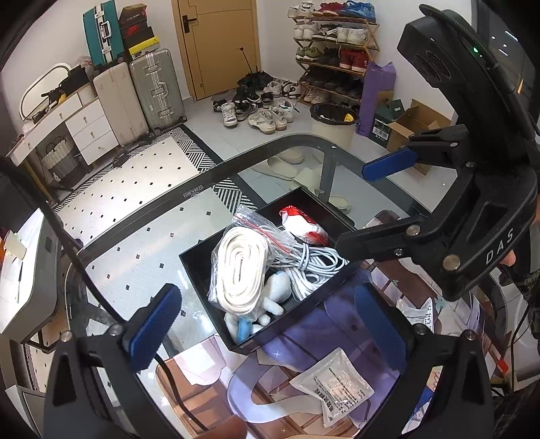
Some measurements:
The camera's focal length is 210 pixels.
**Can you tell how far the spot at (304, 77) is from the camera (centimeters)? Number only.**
147.3

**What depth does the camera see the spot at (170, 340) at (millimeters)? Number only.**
584

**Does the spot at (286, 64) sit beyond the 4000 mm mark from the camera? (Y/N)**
N.

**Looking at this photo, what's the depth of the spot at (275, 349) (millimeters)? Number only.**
208

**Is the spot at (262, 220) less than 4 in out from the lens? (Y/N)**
N.

